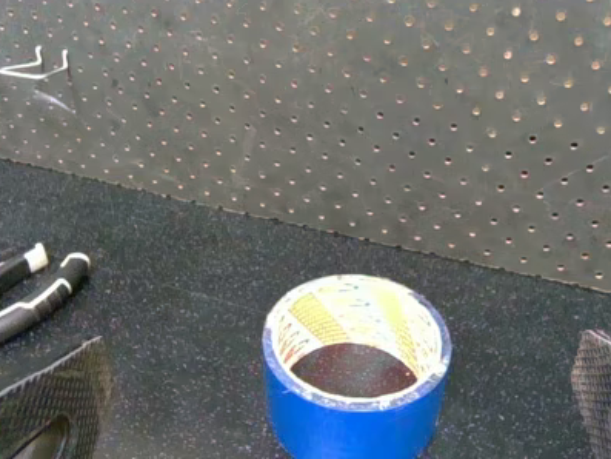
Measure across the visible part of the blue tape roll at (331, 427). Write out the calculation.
Physical size ≈ 8.2 cm
Edge pixels: (265, 366), (447, 366)
Size in pixels = 447 - 265 = 182 px
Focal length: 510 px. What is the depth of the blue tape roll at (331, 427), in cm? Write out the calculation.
Depth = focal length * physical size / size in pixels = 510 * 8.2 / 182 = 23.0 cm
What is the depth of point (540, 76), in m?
0.314
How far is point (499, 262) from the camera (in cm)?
37.4
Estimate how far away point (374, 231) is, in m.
0.396
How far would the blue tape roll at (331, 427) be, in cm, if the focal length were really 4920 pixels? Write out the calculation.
Depth = focal length * physical size / size in pixels = 4920 * 8.2 / 182 = 221.7 cm
